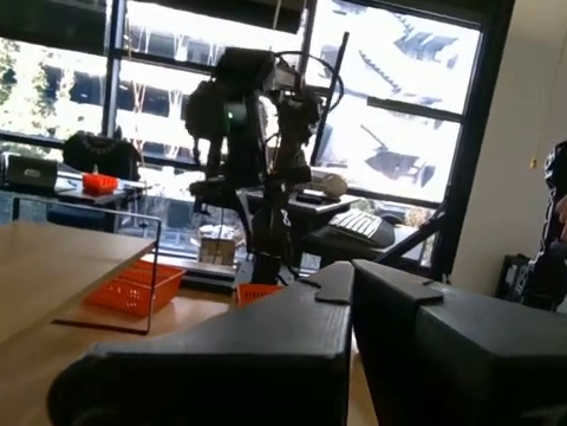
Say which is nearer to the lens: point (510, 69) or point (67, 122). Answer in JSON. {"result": "point (510, 69)"}
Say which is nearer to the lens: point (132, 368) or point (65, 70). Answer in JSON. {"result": "point (132, 368)"}
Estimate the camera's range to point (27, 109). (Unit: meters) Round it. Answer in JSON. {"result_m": 3.2}
